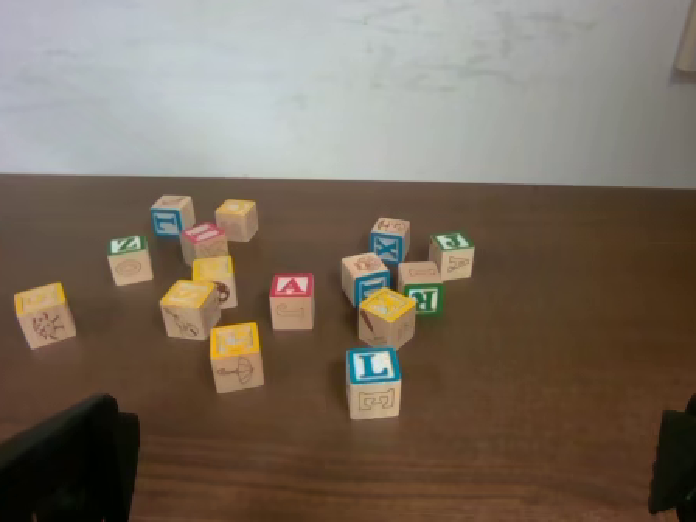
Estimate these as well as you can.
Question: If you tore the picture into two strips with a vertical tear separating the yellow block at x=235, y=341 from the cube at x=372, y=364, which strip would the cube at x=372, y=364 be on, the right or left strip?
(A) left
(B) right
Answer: B

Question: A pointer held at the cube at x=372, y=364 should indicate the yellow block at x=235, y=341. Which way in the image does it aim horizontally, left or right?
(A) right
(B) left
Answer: B

